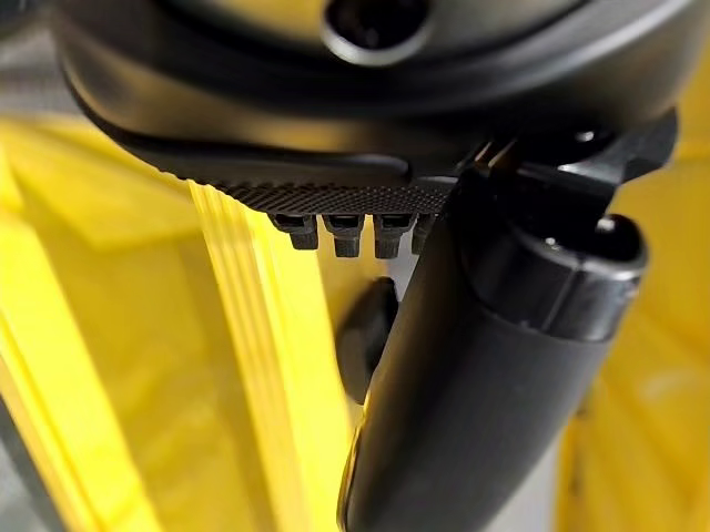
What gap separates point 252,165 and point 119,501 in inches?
24.55

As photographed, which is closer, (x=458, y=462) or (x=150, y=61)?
(x=150, y=61)

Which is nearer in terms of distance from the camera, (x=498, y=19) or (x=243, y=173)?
(x=498, y=19)

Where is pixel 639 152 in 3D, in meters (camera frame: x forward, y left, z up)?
(0.053, -0.043, 0.020)

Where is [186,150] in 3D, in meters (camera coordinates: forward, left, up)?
(0.060, 0.033, 0.023)

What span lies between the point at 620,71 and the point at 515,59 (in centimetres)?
1.4

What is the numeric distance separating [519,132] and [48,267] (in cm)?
57.9

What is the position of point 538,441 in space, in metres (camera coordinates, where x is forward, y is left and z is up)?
(0.067, -0.034, -0.033)

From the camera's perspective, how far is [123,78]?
49 millimetres

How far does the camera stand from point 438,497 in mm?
76

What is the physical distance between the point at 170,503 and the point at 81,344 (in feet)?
0.996

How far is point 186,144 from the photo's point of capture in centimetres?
5.9

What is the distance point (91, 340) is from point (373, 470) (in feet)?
1.807

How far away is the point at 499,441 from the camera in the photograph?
6.7 centimetres

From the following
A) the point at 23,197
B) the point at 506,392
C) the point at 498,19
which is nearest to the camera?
the point at 498,19

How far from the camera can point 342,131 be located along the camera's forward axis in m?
0.054

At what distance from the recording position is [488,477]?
7.1cm

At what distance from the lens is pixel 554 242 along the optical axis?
2.04 inches

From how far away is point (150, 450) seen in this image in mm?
528

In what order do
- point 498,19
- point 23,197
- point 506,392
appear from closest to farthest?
point 498,19 < point 506,392 < point 23,197

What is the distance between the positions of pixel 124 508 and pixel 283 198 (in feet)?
2.031

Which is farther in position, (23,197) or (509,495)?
(23,197)

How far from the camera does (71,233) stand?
46.4 cm
